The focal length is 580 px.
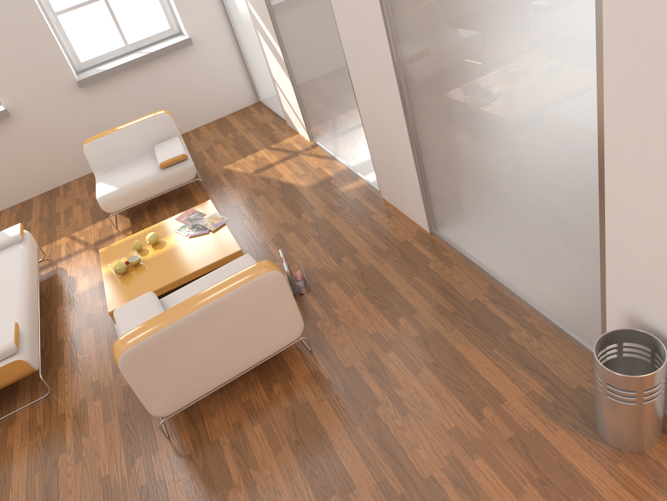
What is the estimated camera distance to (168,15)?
22.0 ft

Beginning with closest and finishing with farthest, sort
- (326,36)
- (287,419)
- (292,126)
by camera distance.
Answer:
1. (287,419)
2. (326,36)
3. (292,126)

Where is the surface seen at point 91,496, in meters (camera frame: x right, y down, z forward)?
(-1.21, 1.23, 2.90)

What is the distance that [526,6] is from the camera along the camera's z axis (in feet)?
6.92

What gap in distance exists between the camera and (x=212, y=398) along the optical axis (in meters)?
3.22

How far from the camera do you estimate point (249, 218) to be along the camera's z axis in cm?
481

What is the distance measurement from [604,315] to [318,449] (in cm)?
144

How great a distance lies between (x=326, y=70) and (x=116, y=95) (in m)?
3.22

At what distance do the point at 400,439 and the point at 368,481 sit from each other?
0.82ft

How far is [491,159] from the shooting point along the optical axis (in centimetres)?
281

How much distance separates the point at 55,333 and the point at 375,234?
243 centimetres

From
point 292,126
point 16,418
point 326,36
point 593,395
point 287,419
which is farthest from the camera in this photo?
point 292,126

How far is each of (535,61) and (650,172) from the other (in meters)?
0.62

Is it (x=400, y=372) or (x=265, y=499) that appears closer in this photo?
(x=265, y=499)

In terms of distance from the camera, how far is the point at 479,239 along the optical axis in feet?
10.9

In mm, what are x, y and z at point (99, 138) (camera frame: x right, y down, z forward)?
(-2244, -1073, 5550)

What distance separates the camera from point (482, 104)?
8.75ft

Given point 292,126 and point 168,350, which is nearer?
point 168,350

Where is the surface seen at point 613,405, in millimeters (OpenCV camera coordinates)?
(1074, 594, 2218)

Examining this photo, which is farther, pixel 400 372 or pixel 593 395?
pixel 400 372

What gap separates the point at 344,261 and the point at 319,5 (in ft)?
5.78

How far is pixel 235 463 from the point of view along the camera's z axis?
2.82 m

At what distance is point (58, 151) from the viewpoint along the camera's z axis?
656cm
